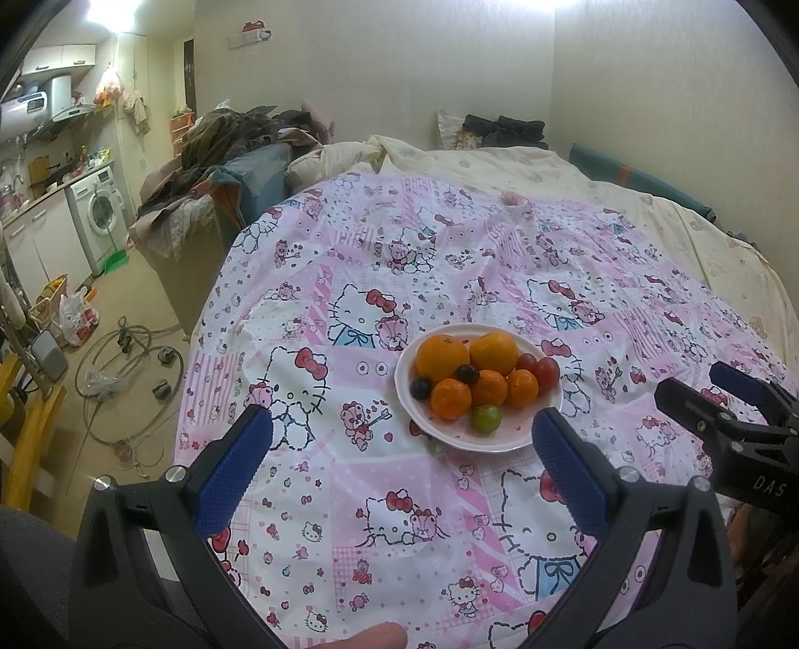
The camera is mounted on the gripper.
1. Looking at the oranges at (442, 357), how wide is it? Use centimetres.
6.1 cm
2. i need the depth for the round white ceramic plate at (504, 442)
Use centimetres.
28.2 cm
